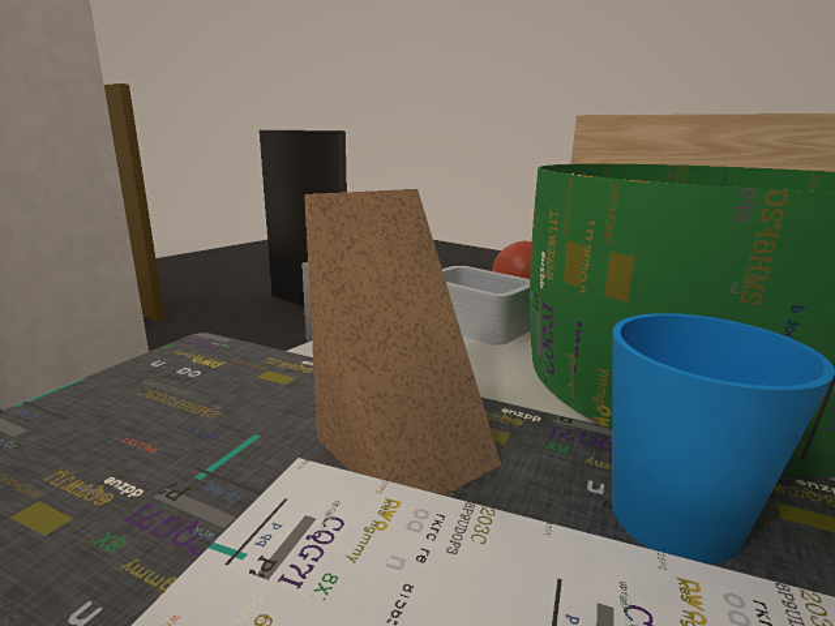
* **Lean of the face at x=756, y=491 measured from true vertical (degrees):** 8
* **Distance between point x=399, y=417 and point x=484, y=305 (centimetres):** 20.0
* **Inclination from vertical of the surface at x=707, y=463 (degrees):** 8
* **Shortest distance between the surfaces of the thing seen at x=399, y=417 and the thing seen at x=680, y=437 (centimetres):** 5.5
